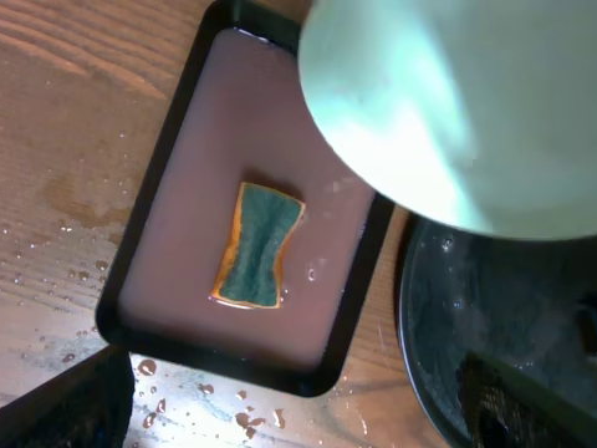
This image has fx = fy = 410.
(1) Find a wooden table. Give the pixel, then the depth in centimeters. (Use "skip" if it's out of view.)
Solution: 183,398, 32.5 centimetres
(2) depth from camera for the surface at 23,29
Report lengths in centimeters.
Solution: 29.9 centimetres
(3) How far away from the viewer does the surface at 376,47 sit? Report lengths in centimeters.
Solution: 22.0 centimetres
